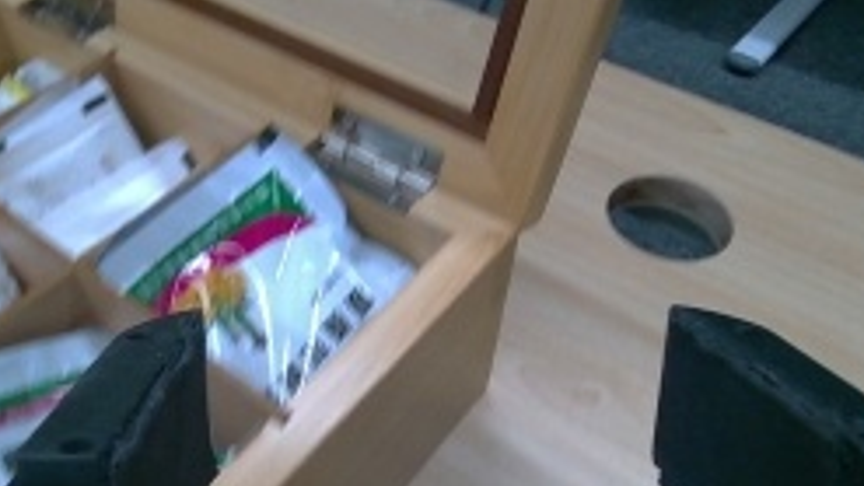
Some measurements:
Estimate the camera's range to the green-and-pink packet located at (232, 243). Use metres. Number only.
0.211
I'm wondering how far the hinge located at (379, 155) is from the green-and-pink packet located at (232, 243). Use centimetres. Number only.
4.8
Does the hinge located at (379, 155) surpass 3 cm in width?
no
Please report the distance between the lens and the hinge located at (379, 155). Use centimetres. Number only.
21.6
